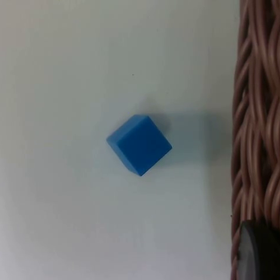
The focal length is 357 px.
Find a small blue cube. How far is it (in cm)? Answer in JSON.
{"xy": [140, 145], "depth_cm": 24.4}
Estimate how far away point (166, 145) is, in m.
0.251
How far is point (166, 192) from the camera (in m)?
0.278
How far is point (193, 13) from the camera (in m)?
0.275
